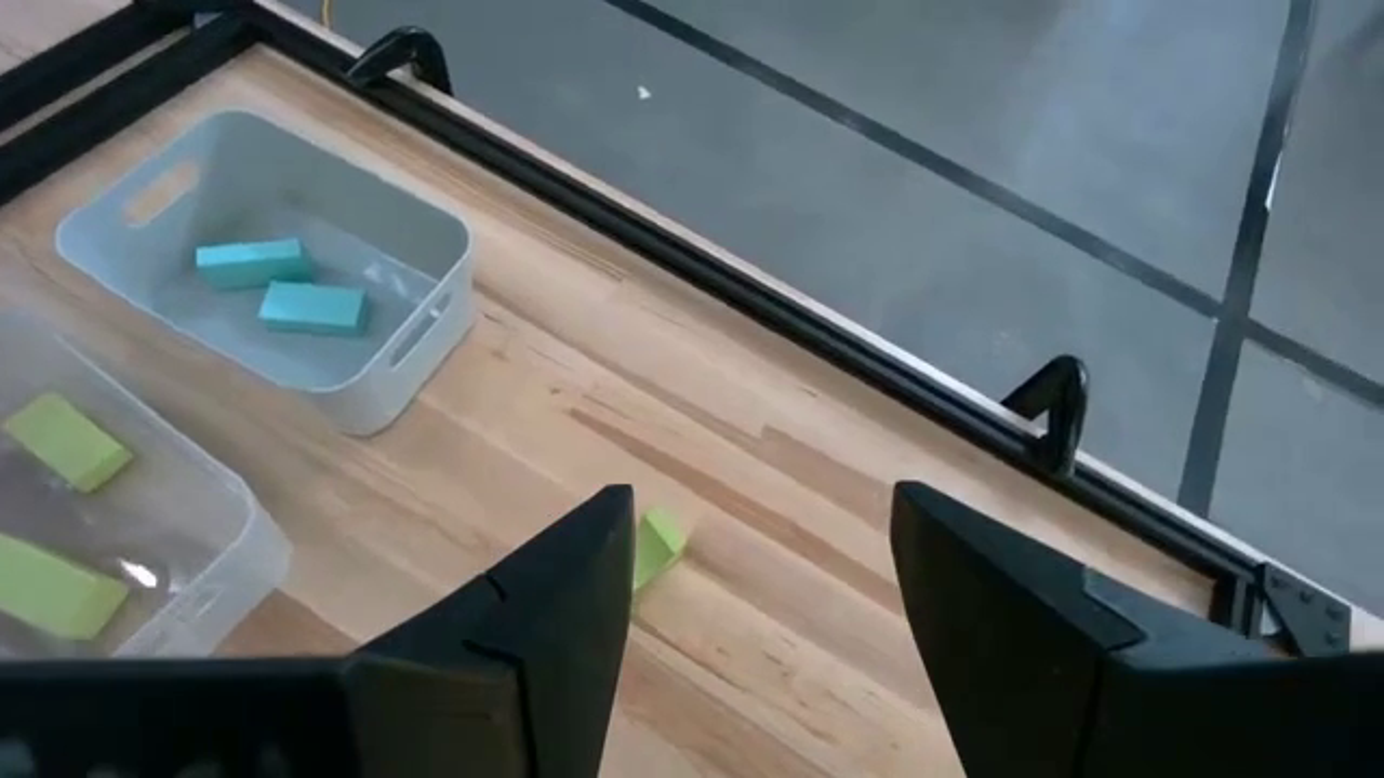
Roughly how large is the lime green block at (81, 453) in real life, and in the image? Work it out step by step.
Physical size ≈ 6.2 cm
Opposite edges: (26, 409), (111, 477)
Apparent size = sqrt((111 - 26)^2 + (477 - 409)^2) = 109 px
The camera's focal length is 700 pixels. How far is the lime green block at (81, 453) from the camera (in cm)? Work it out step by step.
Depth = focal length * physical size / apparent size = 700 * 6.2 / 109 = 39.8 cm
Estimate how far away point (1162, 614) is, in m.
0.066
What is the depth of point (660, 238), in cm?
53.4
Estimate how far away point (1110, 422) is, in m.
1.610
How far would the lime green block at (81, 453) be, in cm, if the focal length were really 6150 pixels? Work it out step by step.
Depth = focal length * physical size / apparent size = 6150 * 6.2 / 109 = 349.8 cm
